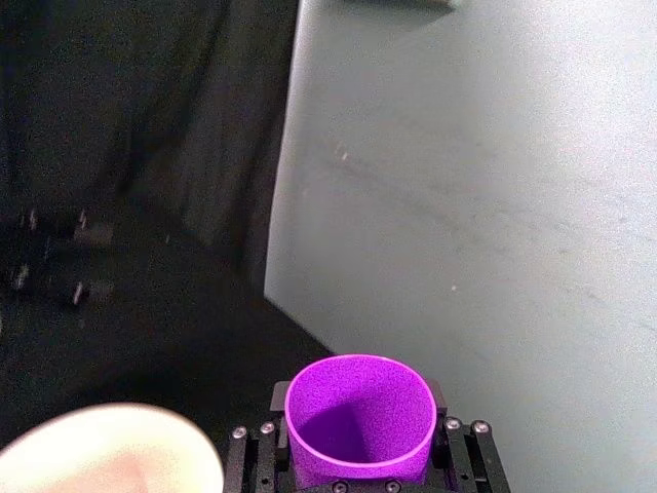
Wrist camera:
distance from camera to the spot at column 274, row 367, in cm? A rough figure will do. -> 47 cm
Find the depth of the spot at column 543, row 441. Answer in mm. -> 649 mm
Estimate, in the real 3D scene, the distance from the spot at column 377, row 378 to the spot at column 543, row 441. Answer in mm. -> 648 mm
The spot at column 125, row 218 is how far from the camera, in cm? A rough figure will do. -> 73 cm
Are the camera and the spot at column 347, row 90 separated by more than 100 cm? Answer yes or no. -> No
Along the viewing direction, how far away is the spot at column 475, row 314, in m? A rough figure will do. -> 0.70 m
